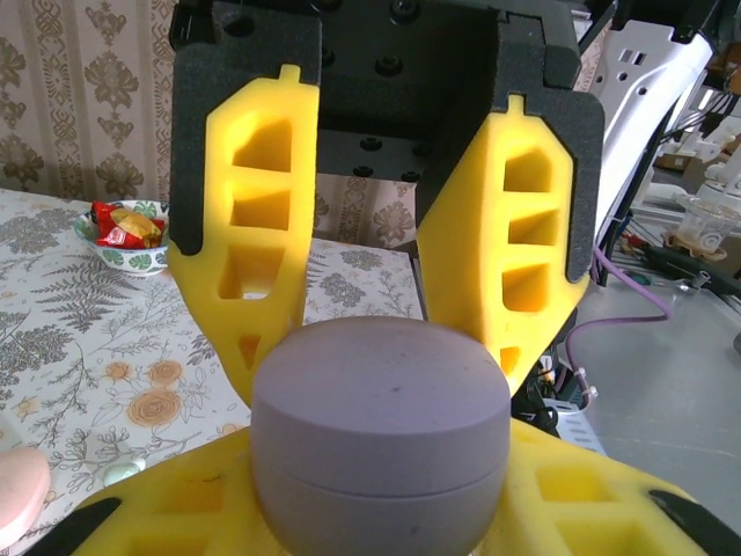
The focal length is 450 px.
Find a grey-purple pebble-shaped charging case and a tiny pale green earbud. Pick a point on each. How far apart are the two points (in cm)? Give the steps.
Grey-purple pebble-shaped charging case: pixel (382, 428), depth ≈ 5.5 cm
Tiny pale green earbud: pixel (116, 470), depth ≈ 30.7 cm
Offset in the image plane ≈ 21.2 cm
Depth offset = 30.7 − 5.5 = 25.2 cm
Distance = √(offset in the image plane² + depth offset²) = √(21.2² + 25.2²) = 32.9 cm
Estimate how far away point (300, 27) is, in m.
0.086
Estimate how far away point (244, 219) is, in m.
0.088
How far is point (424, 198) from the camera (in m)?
0.136
